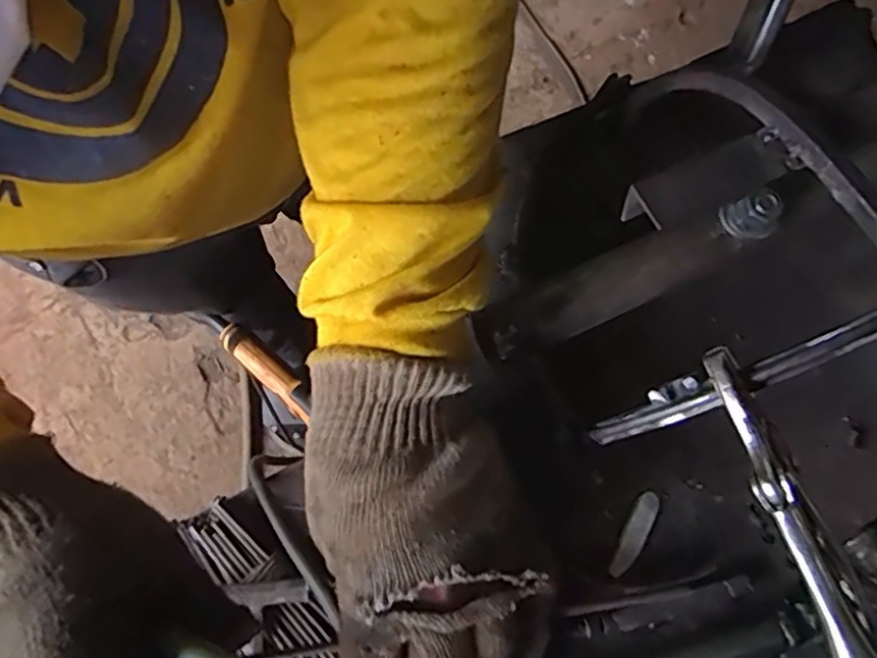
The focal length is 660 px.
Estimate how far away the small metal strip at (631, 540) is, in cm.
33.8
